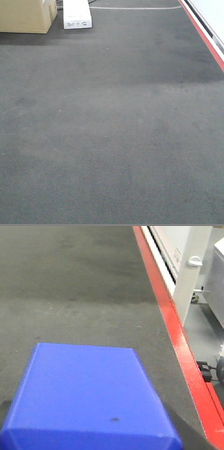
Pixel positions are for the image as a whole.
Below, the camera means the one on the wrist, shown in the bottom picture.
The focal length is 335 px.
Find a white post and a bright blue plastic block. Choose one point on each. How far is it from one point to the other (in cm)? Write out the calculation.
White post: pixel (195, 252), depth ≈ 63.2 cm
Bright blue plastic block: pixel (87, 400), depth ≈ 9.9 cm
Difference across the image ≈ 27.7 cm
Depth difference = 63.2 − 9.9 = 53.3 cm
Total distance = √(difference across the image² + depth difference²) = √(27.7² + 53.3²) = 60.1 cm
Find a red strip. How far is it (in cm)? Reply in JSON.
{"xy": [174, 333], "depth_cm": 59.9}
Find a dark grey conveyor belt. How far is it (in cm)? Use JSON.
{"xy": [5, 292], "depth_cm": 68.9}
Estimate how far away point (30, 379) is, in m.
0.109
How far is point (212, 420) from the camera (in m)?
0.441
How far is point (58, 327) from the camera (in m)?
0.596
